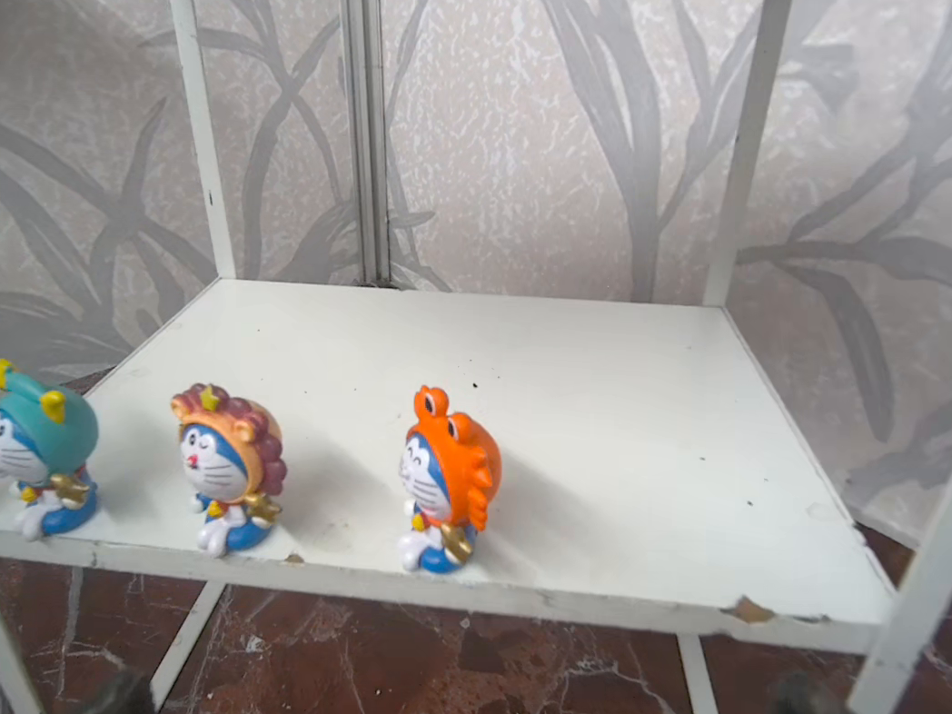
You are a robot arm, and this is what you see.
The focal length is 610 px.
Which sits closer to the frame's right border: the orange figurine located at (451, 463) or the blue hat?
the orange figurine
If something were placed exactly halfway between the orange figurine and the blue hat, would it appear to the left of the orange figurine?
yes
